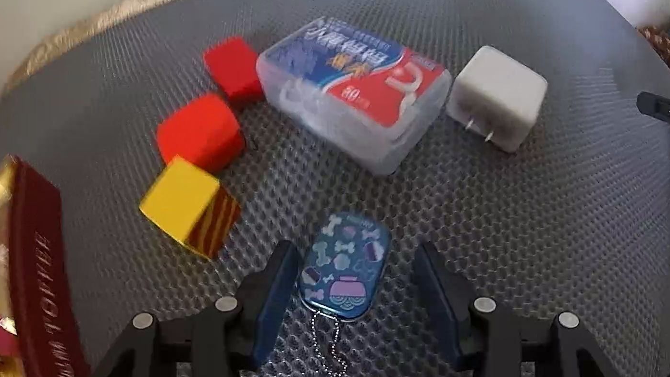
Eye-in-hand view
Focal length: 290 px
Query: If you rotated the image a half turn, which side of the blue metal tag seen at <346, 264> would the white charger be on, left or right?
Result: left
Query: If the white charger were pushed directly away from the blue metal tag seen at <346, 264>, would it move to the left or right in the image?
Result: right
